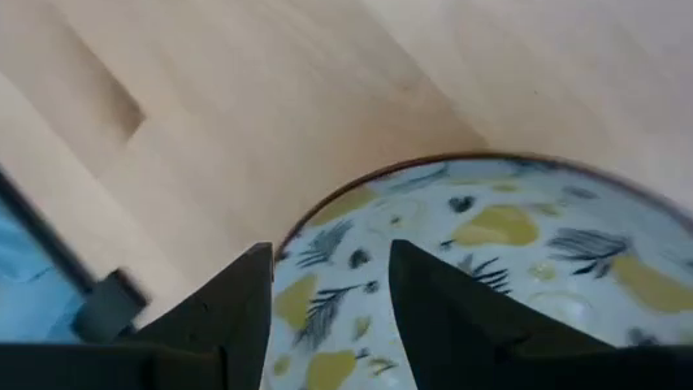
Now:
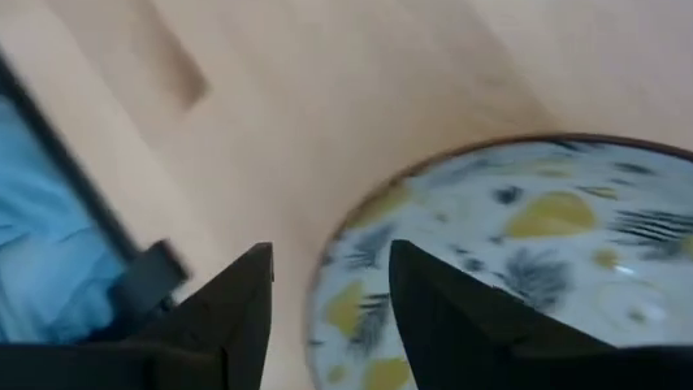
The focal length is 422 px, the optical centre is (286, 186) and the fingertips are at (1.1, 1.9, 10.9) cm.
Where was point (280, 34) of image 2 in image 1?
[204, 58]
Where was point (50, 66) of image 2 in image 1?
out of view
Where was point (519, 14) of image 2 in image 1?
[420, 26]
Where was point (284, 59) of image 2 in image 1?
[211, 81]
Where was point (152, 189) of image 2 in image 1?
[103, 219]
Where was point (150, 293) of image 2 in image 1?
[111, 323]
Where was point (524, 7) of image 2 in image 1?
[423, 18]
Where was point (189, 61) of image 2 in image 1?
[123, 92]
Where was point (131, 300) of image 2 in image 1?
[96, 332]
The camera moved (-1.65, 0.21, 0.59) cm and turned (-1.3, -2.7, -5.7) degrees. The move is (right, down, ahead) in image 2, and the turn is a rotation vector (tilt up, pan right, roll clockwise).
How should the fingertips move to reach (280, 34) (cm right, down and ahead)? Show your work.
Same point in image 1: (204, 58)
Lens distortion: small
Corrected for the turn = (204, 58) rotated by (1.3, 2.7, 5.7) degrees = (237, 42)
Shift in x = 237 - 280 = -43 px
Pixels from centre = 237 - 286 = -49 px
Depth = (focal length * move right - pixels from centre * move ahead) / shift = (422 * (-1.65) - (-49) * 0.59) / (-43) = (-696.3 - (-28.91)) / (-43) = -667.39 / (-43) = 15.5 cm
Right of the camera = (x - centre x) * depth / focal length = (280 - 286) * 15.5 / 422 = -0.2 cm
Down from the camera = (y - centre y) * depth / focal length = (34 - 186) * 15.5 / 422 = -5.6 cm
Offset = (right, down, depth) - fingertips = (-0.2, -5.6, 15.5) - (1.1, 1.9, 10.9) = (-1.3, -7.5, 4.6) cm
Would the fingertips close on that exact spot? no
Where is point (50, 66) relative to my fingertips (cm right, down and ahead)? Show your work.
Same point in image 1: out of view, so can't triangulate
Estimated depth ~ 21.9 cm
Right of the camera ~ -12.4 cm
Down from the camera ~ -6.3 cm
Offset = (right, down, depth) - fingertips = (-12.4, -6.3, 21.9) - (1.1, 1.9, 10.9) = (-13.5, -8.2, 11.0) cm
Would the fingertips close on that exact spot? no
